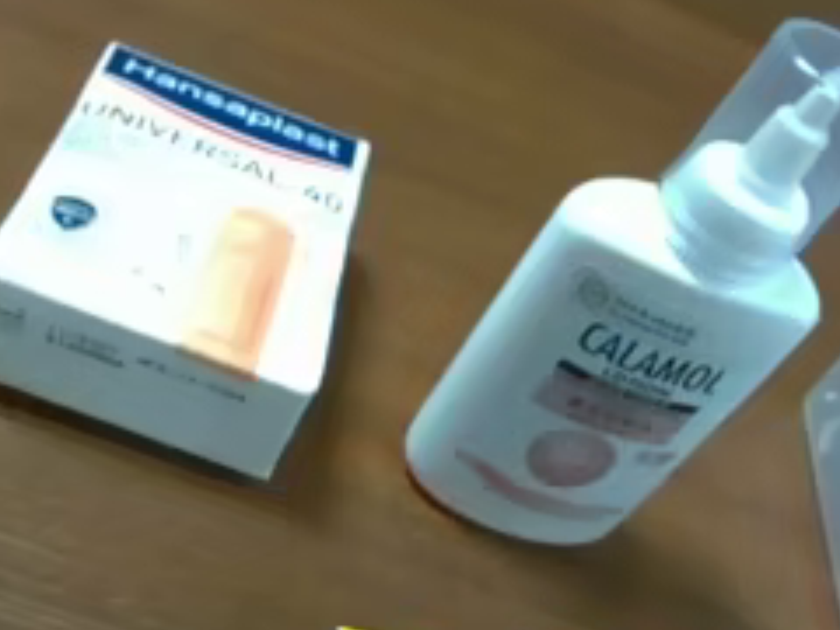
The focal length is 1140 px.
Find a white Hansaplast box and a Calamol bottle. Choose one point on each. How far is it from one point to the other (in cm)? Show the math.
White Hansaplast box: at (159, 288), depth: about 26.1 cm
Calamol bottle: at (649, 316), depth: about 23.9 cm
Gap across the image: about 10.6 cm
Depth gap = 26.1 - 23.9 = 2.2 cm
Straight-line distance = sqrt(gap across the image^2 + depth gap^2) = sqrt(10.6^2 + 2.2^2) = 10.8 cm
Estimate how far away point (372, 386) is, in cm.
32.2
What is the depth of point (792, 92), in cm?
21.4
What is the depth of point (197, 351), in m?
0.25
